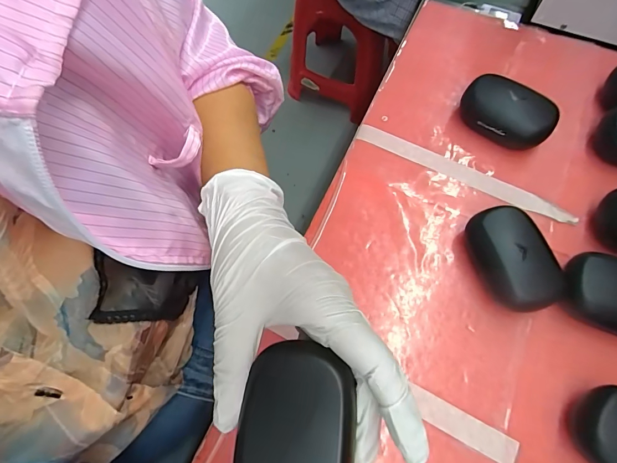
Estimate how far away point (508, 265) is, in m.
0.270
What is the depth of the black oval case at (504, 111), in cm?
34.9
